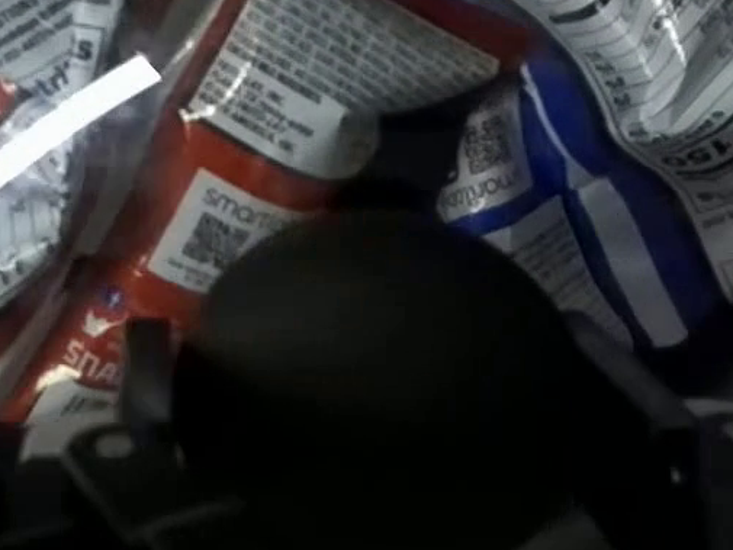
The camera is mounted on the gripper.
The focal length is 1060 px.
> How far are the spot at pixel (x=542, y=10) and the spot at pixel (x=48, y=472) from each other, in inches? Reply in plain English.
5.9 inches
> What distance separates the spot at pixel (x=48, y=472) from the camera, in inches? Reply in plain English.
About 4.6 inches.
> How far off is the spot at pixel (x=29, y=504) from whoever took this picture, in inches? Reply in plain English.
The depth is 4.4 inches.
> From this vantage point, how far off is the spot at pixel (x=450, y=174), in inches? Reply in plain English.
The spot at pixel (x=450, y=174) sits about 9.3 inches away.
> What's the distance to the spot at pixel (x=187, y=244) from the camera position, in inches? Reply in plain English.
I'd say 8.3 inches.
> how about the spot at pixel (x=402, y=71), is it farther than 3.7 inches from the camera
Return a boolean.
True
> Range to the spot at pixel (x=539, y=222), in inches? Reply in plain English.
I'd say 9.4 inches.
